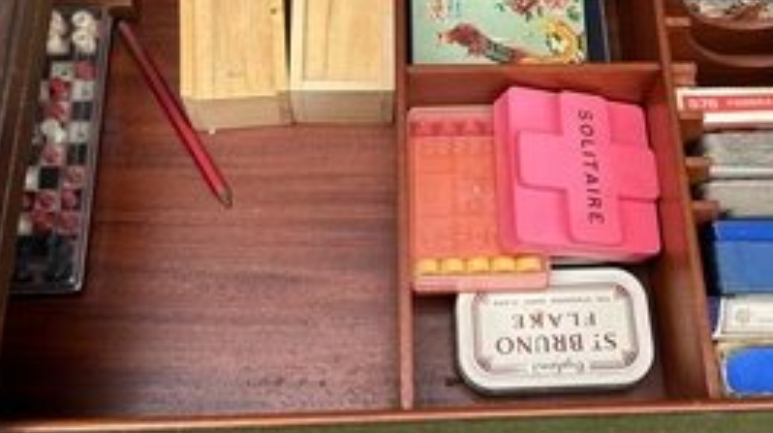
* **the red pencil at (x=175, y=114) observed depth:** 858 millimeters.
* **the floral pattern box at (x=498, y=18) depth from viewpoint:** 878 millimeters.
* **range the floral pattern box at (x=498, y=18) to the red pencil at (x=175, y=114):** 173 millimeters.
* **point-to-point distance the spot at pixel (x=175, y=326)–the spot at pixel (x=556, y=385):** 187 millimeters.
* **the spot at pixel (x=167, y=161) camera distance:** 856 millimeters.
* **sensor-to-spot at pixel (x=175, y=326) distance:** 819 millimeters.
